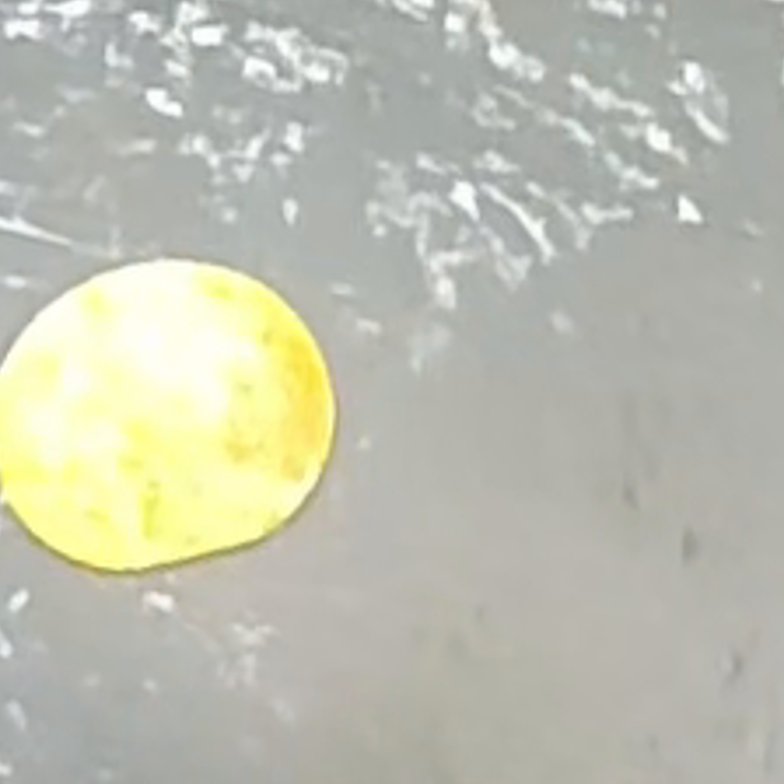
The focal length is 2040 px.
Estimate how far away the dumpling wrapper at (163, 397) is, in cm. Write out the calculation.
Edges: (0, 416), (337, 416)
Real size: about 9.6 cm
Size in the image = 337 - 0 = 337 px
Depth = focal length * real size / size in the image = 2040 * 9.6 / 337 = 58.1 cm
